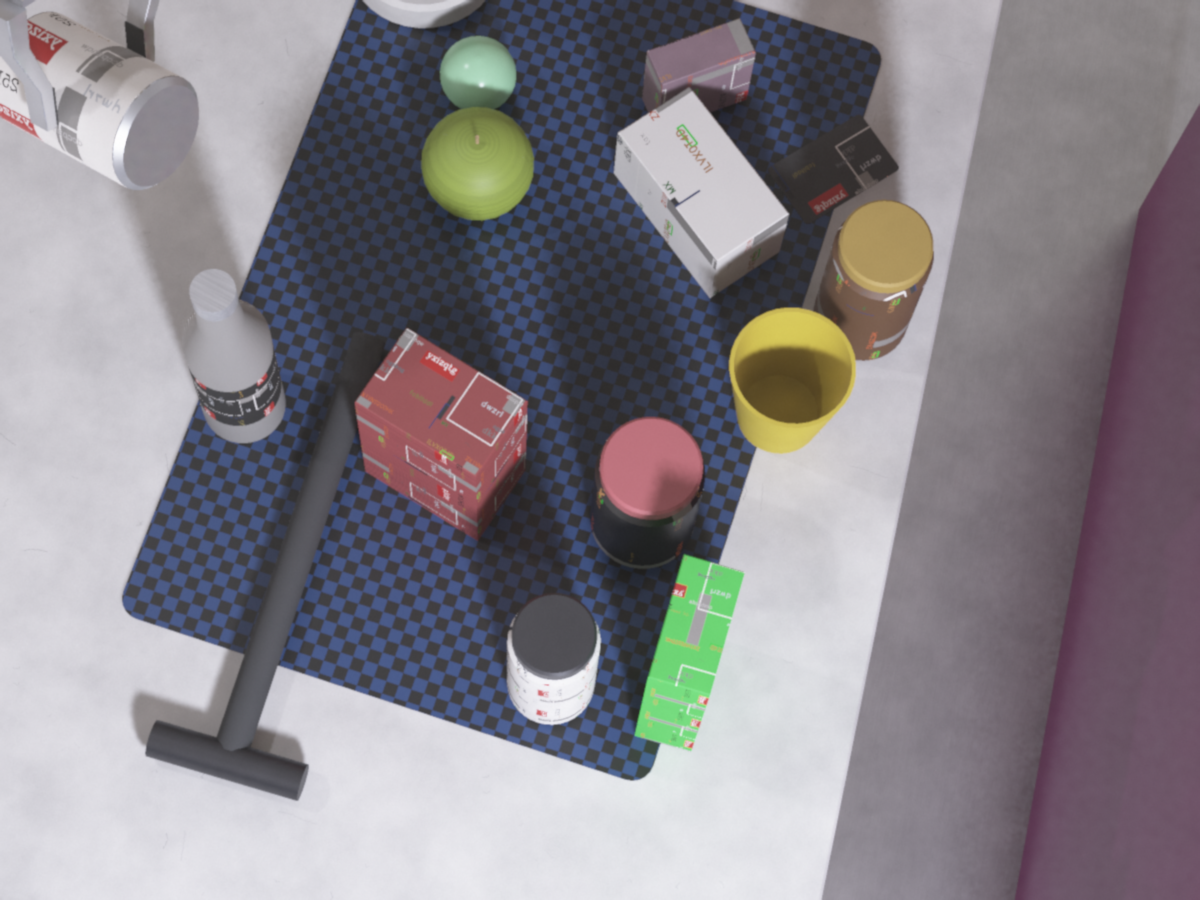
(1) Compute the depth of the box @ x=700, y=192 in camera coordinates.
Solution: about 1.99 m
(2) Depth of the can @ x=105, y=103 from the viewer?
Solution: about 1.63 m
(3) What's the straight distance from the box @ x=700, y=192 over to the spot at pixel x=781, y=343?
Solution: about 0.12 m
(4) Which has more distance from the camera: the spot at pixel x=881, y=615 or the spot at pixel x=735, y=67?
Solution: the spot at pixel x=881, y=615
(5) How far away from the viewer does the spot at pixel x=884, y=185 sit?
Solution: about 2.08 m
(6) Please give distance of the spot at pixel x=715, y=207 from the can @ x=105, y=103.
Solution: about 0.52 m
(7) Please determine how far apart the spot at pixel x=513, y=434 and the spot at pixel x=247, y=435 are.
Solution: about 0.22 m
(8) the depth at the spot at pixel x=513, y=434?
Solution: about 1.87 m
